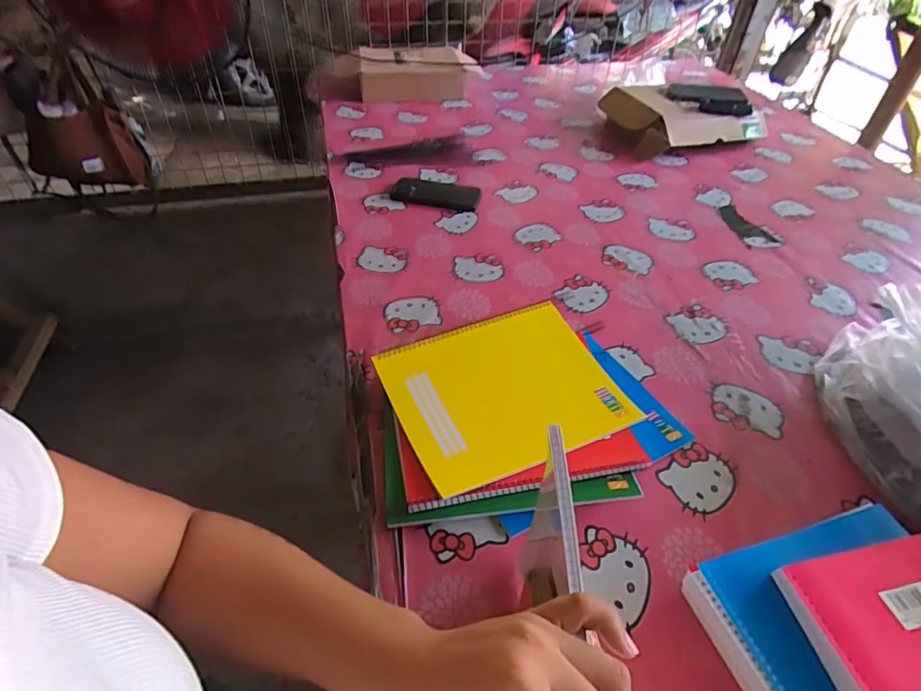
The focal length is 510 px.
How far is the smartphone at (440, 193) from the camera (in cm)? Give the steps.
Edges: (391, 187), (479, 201)
Actual size across the view: about 16.6 cm
Size in pixels = sqrt((479 - 391)^2 + (201 - 187)^2) = 89 px
Distance from the camera = focal length * actual size / size in pixels = 510 * 16.6 / 89 = 95.1 cm
